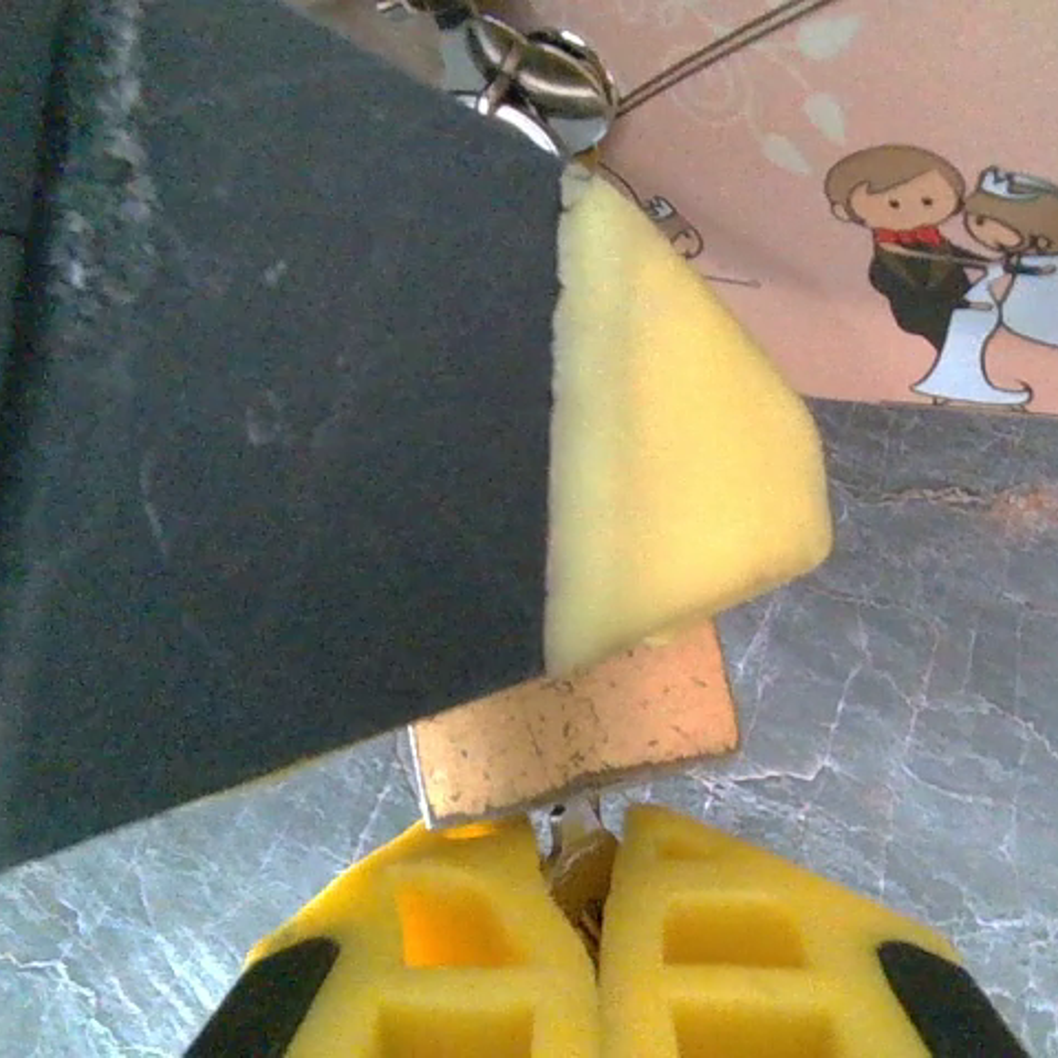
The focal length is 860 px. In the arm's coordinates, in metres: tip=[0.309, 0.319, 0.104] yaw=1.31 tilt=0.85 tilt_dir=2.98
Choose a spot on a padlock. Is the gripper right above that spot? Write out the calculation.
Padlock: at (580, 739)
Where the gripper would land: (656, 860)
Offset right in the picture ≈ 0.000 m
Offset up in the picture ≈ 0.008 m
Picture right, in the arm's axes = (cos(yaw), sin(yaw)) = (cos(1.31), sin(1.31)) = (0.258, 0.966)
Picture up, in the arm's axes = (-sin(yaw), cos(yaw)) = (-0.966, 0.258)
Move = offset right * picture right + offset up * picture up = 0.000 * (0.258, 0.966) + 0.008 * (-0.966, 0.258) = (-0.008, 0.002) m
Target = tip + move = (0.309, 0.319) + (-0.008, 0.002) = (0.301, 0.321) m
Distance to move = sqrt((-0.008)^2 + 0.002^2) = 0.008 m
Lined up (within 0.02 m)? 0.008 < 0.02, so yes
